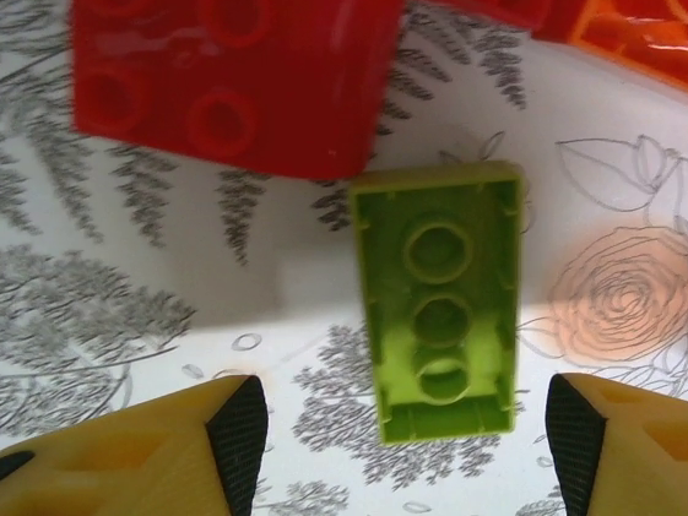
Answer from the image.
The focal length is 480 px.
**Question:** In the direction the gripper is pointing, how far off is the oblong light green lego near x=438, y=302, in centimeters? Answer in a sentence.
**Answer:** The remaining forward travel before the fingers are even with the oblong light green lego near x=438, y=302 is 1.4 cm.

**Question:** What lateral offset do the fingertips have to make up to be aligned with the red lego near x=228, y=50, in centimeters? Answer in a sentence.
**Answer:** The off-center distance of the red lego near x=228, y=50 from the gripper centerline is 2.6 cm left.

